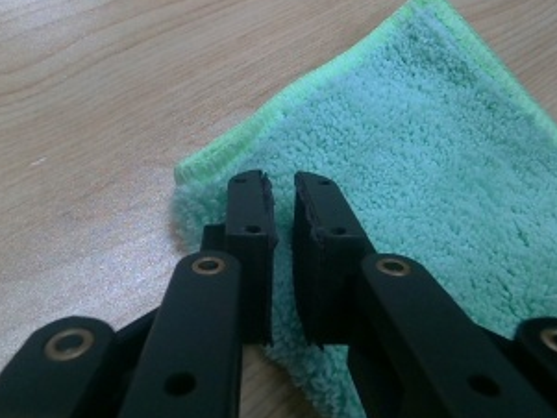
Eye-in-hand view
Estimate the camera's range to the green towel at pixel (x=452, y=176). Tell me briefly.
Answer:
Its depth is about 12.3 cm.
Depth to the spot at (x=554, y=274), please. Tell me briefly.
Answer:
11.6 cm, roughly.
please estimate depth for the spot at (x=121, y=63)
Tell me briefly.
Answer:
Close to 12.3 cm.
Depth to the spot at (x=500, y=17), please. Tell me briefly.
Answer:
Somewhere near 17.8 cm.
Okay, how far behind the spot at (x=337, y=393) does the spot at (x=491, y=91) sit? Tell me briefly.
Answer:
Around 5.5 cm deeper.
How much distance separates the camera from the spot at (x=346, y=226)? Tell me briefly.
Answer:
Close to 8.0 cm.
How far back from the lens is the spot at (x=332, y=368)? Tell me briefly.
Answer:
It's 9.0 cm away.
